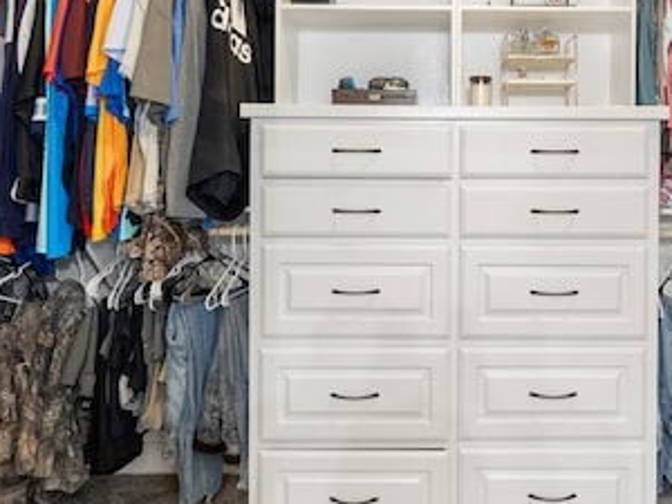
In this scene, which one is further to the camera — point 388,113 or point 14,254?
point 14,254

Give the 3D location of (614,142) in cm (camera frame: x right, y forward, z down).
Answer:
(78, 181, -30)

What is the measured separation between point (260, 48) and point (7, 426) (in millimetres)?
1365

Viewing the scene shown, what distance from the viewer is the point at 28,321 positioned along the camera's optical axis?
7.96ft

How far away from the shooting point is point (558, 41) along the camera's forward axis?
2.30 metres

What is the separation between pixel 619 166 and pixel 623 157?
0.09ft

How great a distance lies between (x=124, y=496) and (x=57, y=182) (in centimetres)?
111

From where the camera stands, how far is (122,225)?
7.50 feet

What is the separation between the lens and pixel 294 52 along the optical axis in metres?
2.47

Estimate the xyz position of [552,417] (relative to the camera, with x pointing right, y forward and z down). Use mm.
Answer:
(614, 1942, 464)

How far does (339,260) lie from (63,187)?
35.4 inches

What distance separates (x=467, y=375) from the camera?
197cm

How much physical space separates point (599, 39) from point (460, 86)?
0.66 metres

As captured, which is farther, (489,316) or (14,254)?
(14,254)

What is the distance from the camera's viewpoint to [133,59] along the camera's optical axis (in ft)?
6.96

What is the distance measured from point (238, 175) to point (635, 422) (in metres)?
1.34

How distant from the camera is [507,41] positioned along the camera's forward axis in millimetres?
2288

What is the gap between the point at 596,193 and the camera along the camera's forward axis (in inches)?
72.5

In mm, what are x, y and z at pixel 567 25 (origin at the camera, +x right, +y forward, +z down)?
(820, 2282, -801)

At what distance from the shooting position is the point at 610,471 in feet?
6.34
